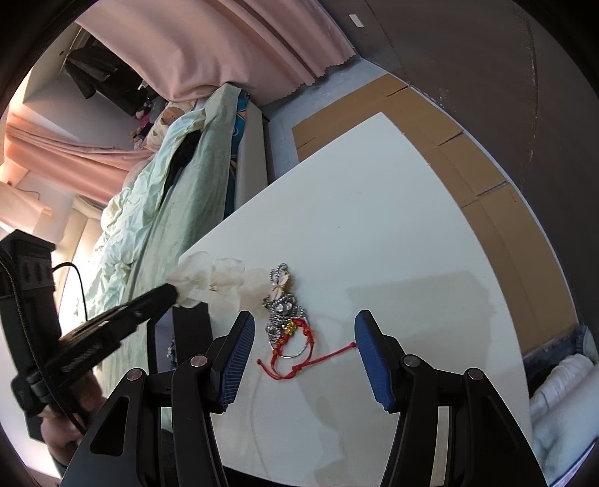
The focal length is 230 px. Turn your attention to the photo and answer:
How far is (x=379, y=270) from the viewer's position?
0.175m

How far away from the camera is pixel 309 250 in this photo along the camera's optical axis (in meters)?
0.226

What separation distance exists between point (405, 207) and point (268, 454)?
0.264 metres

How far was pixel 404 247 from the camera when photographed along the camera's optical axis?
0.167m

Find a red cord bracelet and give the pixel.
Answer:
(300,362)

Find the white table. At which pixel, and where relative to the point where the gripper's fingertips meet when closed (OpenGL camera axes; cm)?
[374,225], offset (6.1, 6.4, -6.1)

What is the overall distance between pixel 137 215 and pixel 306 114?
1068 millimetres

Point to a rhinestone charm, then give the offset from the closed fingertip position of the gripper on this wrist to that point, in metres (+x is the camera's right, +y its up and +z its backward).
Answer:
(282,311), offset (-0.020, -0.014, -0.084)

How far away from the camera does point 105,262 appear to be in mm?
777

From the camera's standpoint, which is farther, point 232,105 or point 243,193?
point 232,105

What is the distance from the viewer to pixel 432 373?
67 mm

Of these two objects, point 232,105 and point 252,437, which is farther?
point 232,105

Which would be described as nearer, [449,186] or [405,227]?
[405,227]

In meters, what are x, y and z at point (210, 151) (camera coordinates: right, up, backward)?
(-0.315, 0.363, -0.685)

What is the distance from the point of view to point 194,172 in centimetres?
61.6

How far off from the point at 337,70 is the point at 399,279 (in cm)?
169.8

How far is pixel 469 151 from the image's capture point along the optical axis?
1.787ft

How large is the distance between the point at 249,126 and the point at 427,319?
123.8 cm

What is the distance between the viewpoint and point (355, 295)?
18.0 centimetres

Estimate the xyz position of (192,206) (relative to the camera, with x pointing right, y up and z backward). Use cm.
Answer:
(-28.0, 13.1, -53.2)

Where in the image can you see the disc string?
(213, 279)
